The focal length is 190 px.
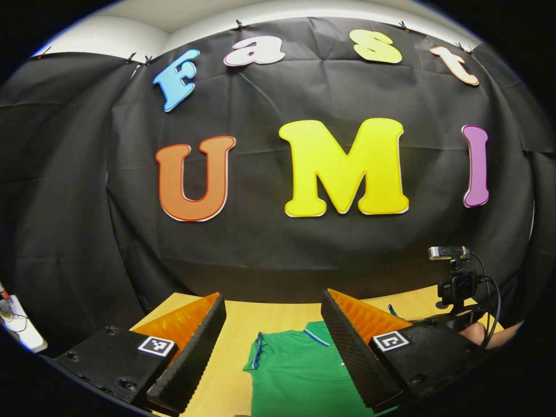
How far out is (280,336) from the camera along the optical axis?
1.120 ft

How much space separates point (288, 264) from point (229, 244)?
0.558 feet

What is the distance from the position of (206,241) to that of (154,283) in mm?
356

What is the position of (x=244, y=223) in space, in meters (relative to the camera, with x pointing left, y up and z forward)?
(0.086, -0.045, 0.471)

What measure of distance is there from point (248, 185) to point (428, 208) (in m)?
0.50

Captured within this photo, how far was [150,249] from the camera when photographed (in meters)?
0.53

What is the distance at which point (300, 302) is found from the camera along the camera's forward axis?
0.49 m

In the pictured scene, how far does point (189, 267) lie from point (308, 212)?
422 mm

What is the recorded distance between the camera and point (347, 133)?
1.300ft

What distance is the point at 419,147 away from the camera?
0.37m

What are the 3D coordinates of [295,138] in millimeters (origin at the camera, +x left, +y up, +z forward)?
(-41, 193, 417)

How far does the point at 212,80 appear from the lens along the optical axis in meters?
0.41

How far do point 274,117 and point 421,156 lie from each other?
1.340 ft

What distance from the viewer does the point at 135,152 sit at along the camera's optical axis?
0.48 metres

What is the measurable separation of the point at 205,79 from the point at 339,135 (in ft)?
1.49

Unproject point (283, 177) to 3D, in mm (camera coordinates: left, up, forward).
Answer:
(-13, 85, 440)

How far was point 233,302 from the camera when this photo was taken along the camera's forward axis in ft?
1.64

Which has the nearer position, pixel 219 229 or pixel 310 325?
pixel 310 325

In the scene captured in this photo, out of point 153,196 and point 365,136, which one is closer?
point 365,136

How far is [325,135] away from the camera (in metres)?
0.40

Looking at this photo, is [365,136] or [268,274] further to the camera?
[268,274]
